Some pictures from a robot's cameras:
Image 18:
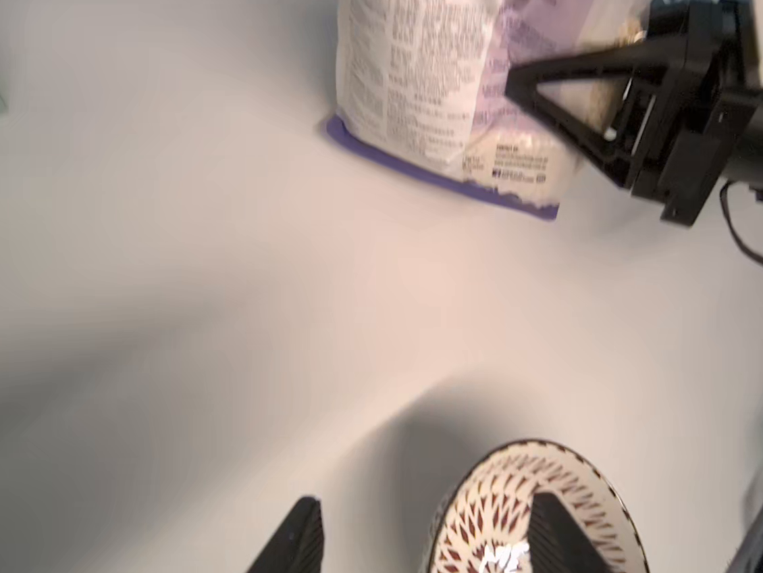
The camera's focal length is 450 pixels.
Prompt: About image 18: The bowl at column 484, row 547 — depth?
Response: Roughly 0.235 meters from the viewpoint.

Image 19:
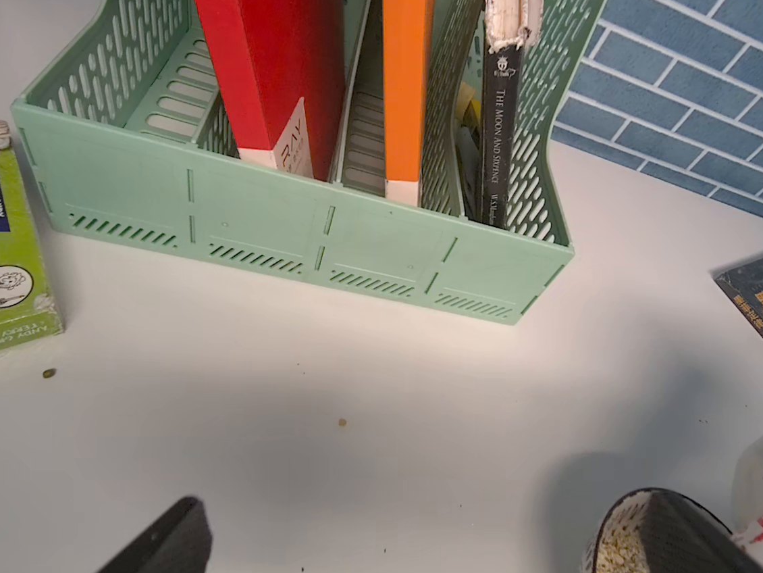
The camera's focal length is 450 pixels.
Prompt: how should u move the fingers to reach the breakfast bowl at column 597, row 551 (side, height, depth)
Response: 0.083 meters to the right, 0.137 meters down and 0.072 meters forward in the hand's frame.

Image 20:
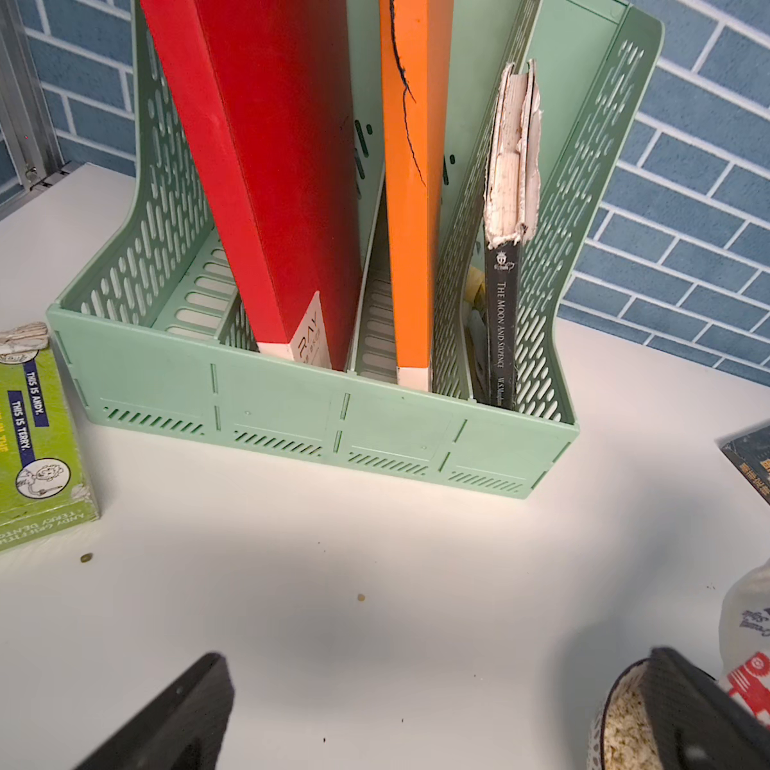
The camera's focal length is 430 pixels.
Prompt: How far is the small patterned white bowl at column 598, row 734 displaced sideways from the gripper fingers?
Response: Looks like 0.080 meters to the right.

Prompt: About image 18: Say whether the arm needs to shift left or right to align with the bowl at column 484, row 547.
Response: My answer: right.

